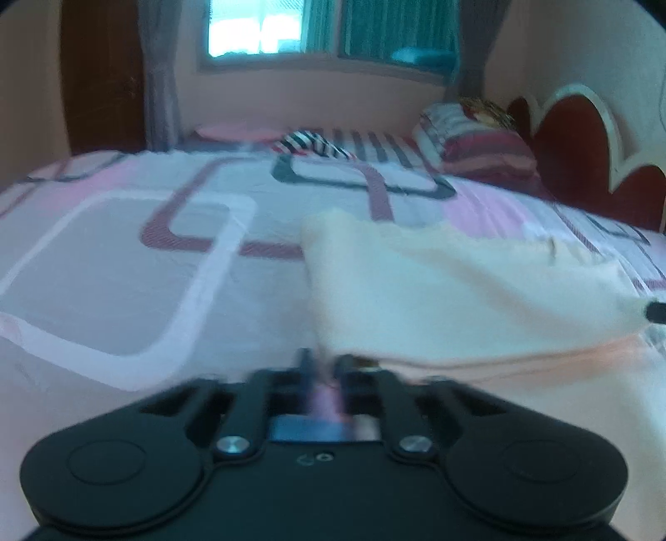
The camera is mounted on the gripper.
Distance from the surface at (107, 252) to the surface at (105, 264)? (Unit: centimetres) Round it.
2
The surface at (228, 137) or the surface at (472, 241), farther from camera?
surface at (228, 137)
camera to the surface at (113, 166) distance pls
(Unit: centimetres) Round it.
40
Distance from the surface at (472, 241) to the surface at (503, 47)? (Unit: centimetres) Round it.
198
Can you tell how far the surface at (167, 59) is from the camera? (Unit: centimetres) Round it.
133
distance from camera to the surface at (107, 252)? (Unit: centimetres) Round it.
23
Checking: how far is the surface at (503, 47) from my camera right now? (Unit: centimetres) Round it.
127
